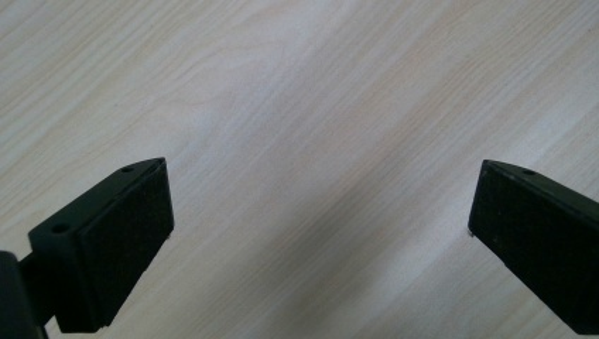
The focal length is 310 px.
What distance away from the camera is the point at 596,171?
0.452 feet

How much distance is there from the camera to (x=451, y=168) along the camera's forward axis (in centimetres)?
14.3

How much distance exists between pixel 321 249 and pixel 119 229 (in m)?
0.095

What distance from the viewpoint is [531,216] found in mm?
71

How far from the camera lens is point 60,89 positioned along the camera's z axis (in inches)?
6.51

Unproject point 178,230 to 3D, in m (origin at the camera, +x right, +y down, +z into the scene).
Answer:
(-0.059, 0.031, 0.151)

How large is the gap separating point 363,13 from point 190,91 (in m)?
0.098

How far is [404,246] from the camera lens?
0.463 ft

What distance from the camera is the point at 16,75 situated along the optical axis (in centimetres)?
16.8

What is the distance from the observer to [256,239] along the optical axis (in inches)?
5.79

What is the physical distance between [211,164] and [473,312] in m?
0.140

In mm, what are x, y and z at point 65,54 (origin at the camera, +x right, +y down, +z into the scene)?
(-128, -63, 167)

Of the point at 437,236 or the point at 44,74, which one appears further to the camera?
the point at 44,74

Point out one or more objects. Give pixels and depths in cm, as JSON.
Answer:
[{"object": "table", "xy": [297, 91], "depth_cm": 15.4}]

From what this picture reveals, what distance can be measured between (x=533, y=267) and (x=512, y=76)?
0.111 m

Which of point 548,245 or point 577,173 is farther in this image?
point 577,173

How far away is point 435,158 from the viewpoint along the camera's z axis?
0.145m

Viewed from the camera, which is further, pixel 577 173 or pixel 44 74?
pixel 44 74
